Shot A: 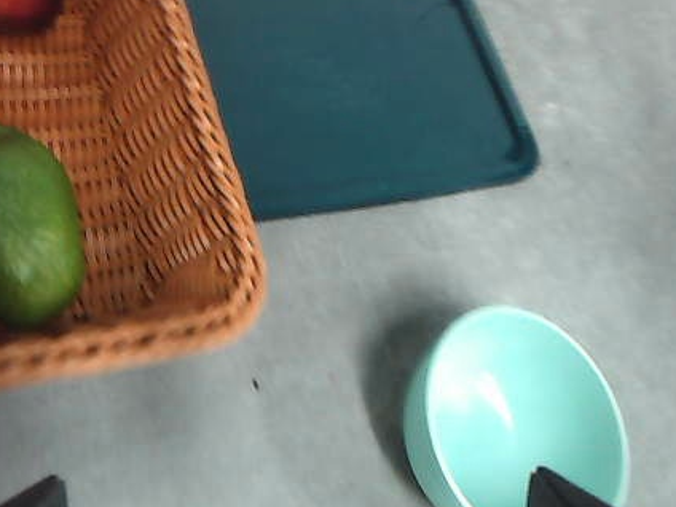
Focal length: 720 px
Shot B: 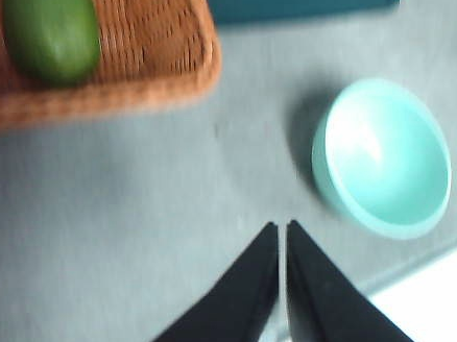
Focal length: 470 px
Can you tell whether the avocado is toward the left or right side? left
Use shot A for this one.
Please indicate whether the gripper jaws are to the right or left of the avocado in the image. right
